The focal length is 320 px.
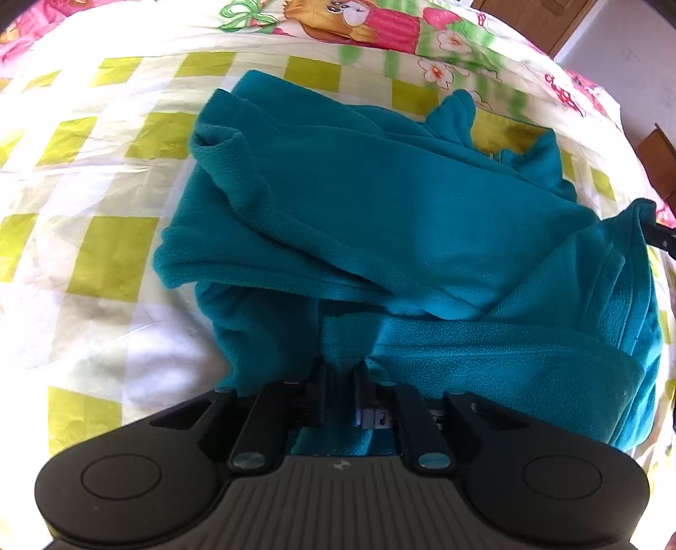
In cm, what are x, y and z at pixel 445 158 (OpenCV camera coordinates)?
(7.8, -10.2, 20.9)

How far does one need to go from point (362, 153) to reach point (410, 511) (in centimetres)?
18.4

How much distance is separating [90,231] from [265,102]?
0.146m

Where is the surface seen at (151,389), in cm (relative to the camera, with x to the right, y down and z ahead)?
(-9.7, 4.8, 13.6)

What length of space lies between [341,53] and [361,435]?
354mm

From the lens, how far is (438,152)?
0.221m

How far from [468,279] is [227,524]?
0.173m

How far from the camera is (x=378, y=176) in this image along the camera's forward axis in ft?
0.588

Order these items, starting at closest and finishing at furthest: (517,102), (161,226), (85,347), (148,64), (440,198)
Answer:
(85,347)
(161,226)
(440,198)
(148,64)
(517,102)

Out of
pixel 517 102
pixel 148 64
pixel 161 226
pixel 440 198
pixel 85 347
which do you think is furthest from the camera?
pixel 517 102

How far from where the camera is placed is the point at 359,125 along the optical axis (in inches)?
7.72

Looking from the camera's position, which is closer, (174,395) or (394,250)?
(174,395)

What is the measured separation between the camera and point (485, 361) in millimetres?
151

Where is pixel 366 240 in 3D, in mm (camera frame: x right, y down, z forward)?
(14, -29, 162)

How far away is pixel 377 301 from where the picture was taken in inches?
6.12

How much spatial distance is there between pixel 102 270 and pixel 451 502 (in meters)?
0.200

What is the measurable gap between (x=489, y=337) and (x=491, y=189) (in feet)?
0.394

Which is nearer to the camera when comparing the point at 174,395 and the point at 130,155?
the point at 174,395

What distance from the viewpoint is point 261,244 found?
0.135 m

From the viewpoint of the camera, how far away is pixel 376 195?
0.573ft

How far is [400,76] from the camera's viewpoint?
0.281m

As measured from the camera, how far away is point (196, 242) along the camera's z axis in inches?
4.86

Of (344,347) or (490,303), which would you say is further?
(490,303)
